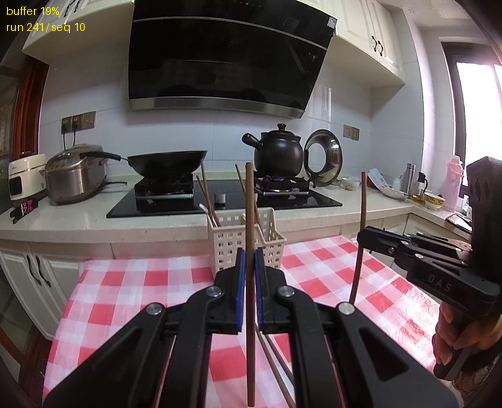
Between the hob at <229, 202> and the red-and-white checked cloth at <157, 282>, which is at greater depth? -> As for the hob at <229, 202> and the red-and-white checked cloth at <157, 282>, the farther away is the hob.
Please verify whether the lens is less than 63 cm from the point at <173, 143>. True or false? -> False.
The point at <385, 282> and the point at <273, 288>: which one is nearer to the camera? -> Of the point at <385, 282> and the point at <273, 288>, nearest the camera position is the point at <273, 288>.
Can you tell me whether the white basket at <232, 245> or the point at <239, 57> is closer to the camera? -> Between the white basket at <232, 245> and the point at <239, 57>, the one more in the foreground is the white basket at <232, 245>.
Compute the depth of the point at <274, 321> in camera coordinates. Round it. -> Measured from the camera, the point at <274, 321> is 6 cm away.
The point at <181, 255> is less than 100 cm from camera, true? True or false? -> True.
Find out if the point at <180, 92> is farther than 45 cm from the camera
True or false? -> True.
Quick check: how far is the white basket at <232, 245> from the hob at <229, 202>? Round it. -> The distance separating the white basket at <232, 245> and the hob at <229, 202> is roughly 29 cm.
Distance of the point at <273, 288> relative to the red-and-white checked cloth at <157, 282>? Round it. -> The red-and-white checked cloth at <157, 282> and the point at <273, 288> sit about 38 cm from each other.
